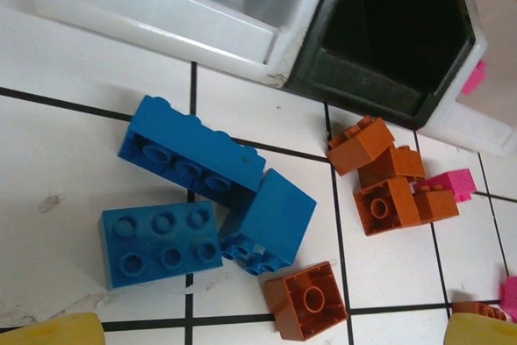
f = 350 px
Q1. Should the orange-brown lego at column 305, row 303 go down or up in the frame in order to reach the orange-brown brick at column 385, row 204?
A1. up

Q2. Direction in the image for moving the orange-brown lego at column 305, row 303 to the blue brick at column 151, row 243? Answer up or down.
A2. up

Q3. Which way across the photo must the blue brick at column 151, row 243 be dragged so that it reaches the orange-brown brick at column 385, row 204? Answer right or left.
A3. right

